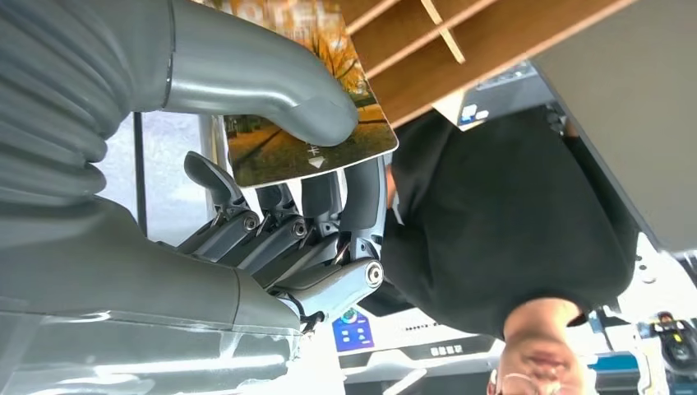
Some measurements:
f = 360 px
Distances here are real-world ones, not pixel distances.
dist the spot at pixel x=523, y=271 to the spot at pixel x=609, y=259 - 13.1 cm
more distant: the spot at pixel x=585, y=235 or the spot at pixel x=405, y=92 - the spot at pixel x=585, y=235
3D distance between the spot at pixel x=529, y=266 and the spot at pixel x=405, y=92 - 48.1 cm
